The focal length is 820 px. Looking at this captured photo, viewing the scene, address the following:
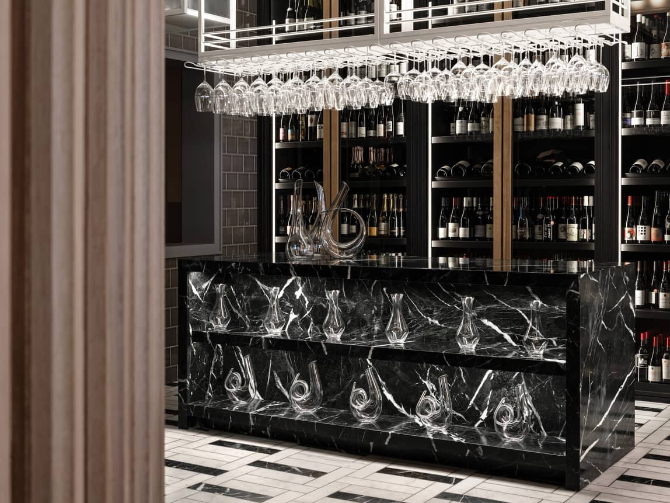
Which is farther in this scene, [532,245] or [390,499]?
[532,245]

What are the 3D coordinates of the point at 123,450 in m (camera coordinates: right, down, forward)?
(-0.15, 0.15, 0.61)

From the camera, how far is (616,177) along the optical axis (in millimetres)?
5801

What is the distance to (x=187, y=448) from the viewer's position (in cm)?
468

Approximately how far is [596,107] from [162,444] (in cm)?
569

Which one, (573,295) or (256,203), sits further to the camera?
(256,203)

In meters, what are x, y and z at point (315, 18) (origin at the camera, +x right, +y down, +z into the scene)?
(-0.17, -2.05, 7.28)

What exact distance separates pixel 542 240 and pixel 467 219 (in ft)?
2.10

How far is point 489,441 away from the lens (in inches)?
163

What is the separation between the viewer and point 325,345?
15.0 feet

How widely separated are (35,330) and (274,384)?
4.57 meters

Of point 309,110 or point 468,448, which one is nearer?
point 468,448

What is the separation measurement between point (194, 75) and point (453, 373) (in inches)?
154

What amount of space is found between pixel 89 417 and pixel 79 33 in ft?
0.87

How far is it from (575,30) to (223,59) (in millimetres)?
2256

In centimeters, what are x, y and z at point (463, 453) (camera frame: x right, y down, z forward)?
(65, 102, 414)

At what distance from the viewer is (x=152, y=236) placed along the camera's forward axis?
2.07ft

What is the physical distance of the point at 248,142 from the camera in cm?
739

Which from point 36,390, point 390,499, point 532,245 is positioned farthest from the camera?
point 532,245

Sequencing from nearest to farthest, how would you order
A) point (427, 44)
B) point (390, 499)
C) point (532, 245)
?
point (390, 499), point (427, 44), point (532, 245)

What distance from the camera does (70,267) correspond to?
566mm

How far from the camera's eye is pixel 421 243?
6.58 metres

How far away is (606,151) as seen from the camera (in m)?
5.83
